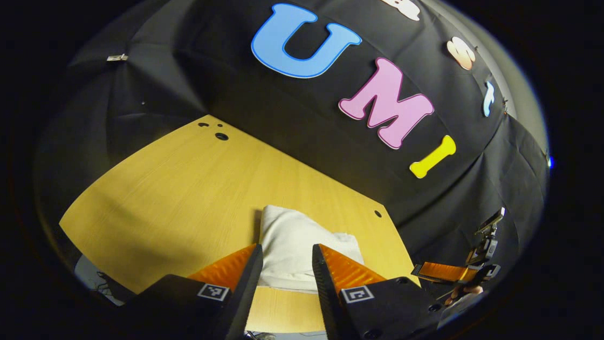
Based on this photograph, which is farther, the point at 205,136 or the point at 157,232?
the point at 205,136

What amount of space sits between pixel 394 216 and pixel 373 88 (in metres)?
0.978

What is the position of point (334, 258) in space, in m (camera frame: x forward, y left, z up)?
(0.109, -0.025, -0.073)

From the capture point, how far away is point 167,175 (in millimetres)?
328

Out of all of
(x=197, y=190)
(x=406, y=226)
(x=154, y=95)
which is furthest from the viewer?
(x=406, y=226)

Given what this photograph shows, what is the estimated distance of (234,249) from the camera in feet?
0.968

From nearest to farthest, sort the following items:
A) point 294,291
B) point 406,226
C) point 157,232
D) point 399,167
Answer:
point 157,232 → point 294,291 → point 399,167 → point 406,226

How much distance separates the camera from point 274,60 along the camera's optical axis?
1.534 ft

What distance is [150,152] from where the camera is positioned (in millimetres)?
332

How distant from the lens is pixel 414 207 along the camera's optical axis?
100.1 cm

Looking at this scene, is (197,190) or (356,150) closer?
(197,190)

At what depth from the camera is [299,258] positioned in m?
0.297

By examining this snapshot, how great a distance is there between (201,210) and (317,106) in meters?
0.538

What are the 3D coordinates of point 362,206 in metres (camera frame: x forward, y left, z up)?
(0.831, -0.313, -0.211)

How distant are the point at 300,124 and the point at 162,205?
1.875 feet

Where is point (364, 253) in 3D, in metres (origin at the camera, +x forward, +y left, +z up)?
(0.516, -0.227, -0.334)

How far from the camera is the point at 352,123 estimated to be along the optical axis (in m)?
0.633

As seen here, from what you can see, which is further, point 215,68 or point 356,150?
point 356,150

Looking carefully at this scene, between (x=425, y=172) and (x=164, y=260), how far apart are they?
111.8cm

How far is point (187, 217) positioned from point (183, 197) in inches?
2.36

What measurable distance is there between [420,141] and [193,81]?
1069 millimetres

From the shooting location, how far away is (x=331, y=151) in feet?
2.434

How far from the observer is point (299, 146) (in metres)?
0.751
